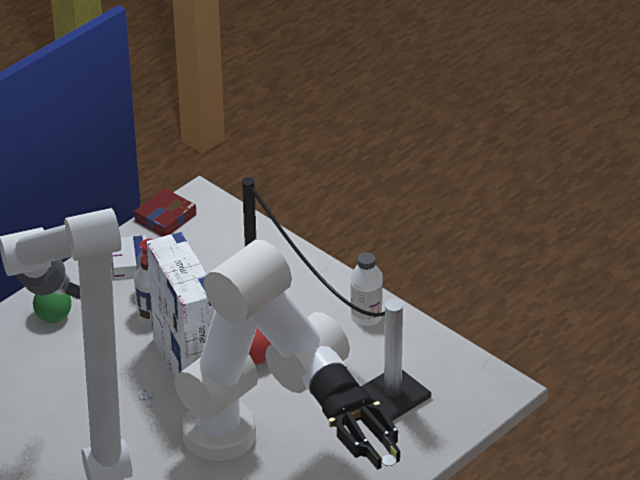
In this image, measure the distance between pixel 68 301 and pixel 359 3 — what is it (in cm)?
200.4

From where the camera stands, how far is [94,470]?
3.628m

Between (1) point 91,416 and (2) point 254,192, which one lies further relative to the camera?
(2) point 254,192

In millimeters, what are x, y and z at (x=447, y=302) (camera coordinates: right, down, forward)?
(270, 132, 4992)

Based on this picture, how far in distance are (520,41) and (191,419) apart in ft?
7.054

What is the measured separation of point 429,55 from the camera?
5.672m

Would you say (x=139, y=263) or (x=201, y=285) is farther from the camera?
(x=139, y=263)

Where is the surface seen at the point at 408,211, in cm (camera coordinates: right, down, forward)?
(19.6, -6.3, 522.4)

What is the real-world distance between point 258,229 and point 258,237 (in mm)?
22

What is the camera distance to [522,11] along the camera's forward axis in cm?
580.9

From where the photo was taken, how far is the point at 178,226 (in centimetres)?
424.8

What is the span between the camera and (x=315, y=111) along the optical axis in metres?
5.507

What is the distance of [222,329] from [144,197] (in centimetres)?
169.1

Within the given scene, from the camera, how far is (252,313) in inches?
138.98

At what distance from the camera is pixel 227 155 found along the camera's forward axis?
5383 millimetres

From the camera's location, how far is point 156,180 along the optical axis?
5316mm

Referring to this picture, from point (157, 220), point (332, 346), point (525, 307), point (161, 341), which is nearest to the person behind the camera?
point (332, 346)
